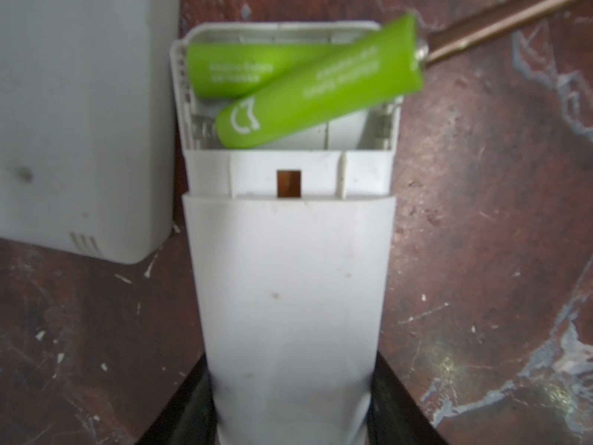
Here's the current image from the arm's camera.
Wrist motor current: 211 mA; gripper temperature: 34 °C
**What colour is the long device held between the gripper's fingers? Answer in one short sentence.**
The device is white.

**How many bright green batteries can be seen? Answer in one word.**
Two

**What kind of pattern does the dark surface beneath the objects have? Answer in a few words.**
Marble-like, with pale veins

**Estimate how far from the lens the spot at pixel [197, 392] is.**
0.072m

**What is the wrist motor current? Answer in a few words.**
211 mA

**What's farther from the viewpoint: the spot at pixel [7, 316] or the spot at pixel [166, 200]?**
the spot at pixel [7, 316]

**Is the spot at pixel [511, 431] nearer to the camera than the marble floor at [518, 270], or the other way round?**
the marble floor at [518, 270]

